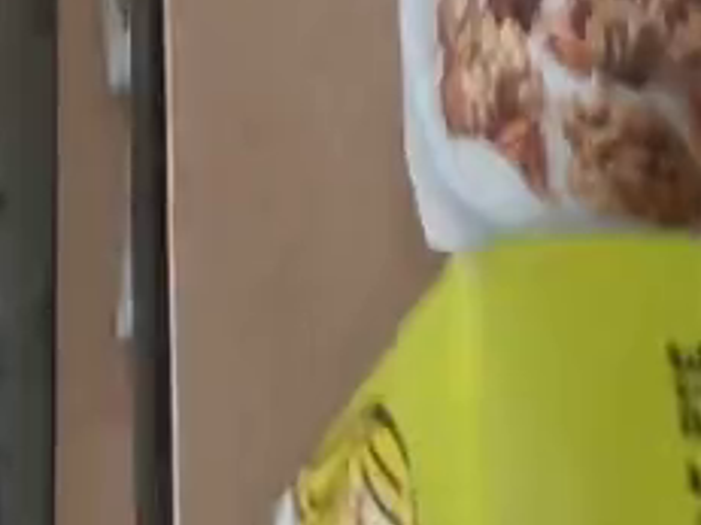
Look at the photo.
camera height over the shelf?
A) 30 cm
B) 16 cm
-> A
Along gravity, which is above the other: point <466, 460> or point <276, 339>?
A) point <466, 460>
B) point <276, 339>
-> A
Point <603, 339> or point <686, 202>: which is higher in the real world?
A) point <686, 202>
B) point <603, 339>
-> B
